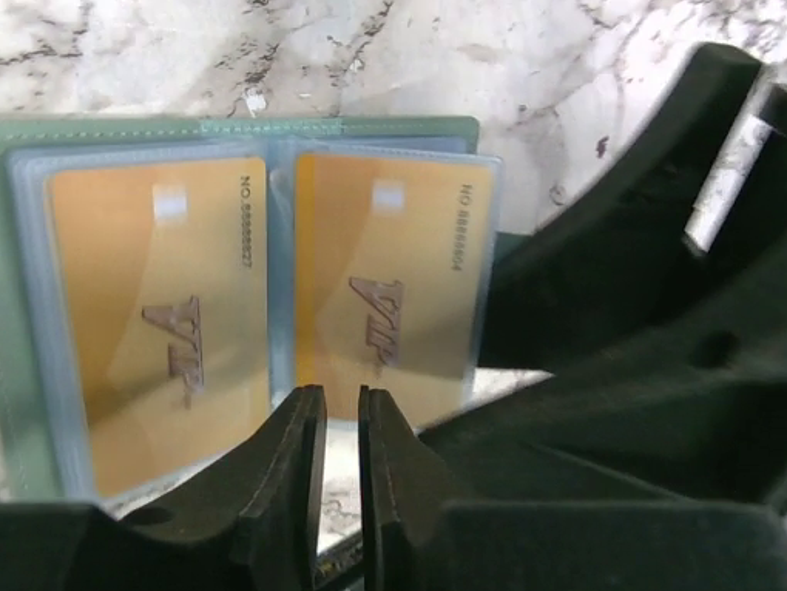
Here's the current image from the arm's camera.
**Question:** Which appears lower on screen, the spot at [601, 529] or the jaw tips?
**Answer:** The spot at [601, 529].

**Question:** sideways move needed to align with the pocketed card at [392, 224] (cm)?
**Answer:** Right by 1.3 cm.

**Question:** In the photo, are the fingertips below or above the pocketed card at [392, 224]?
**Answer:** Below.

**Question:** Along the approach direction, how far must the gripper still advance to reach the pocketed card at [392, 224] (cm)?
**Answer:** 5.2 cm.

